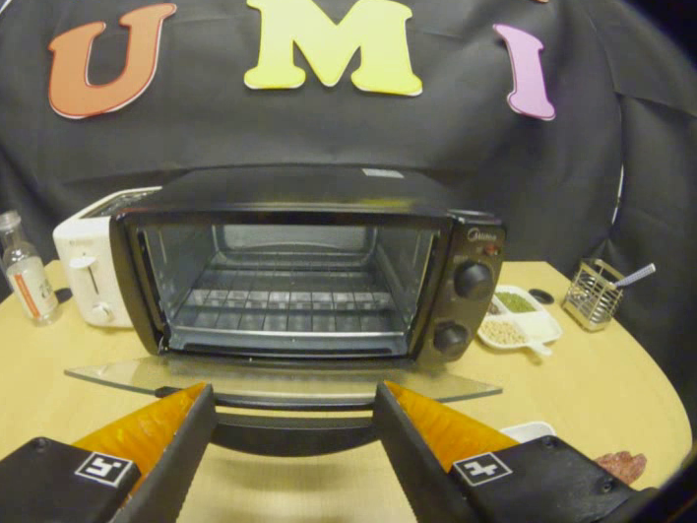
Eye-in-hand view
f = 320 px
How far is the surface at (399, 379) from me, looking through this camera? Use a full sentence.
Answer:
From the lens, the surface at (399, 379) is about 32.6 cm away.
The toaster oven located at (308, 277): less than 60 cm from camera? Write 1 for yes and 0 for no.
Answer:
1
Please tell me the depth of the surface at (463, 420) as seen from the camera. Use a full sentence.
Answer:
The surface at (463, 420) has a depth from the camera of 10.4 cm.
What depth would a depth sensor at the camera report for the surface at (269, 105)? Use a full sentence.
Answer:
The estimated depth of the surface at (269, 105) from the camera is 52.8 cm.
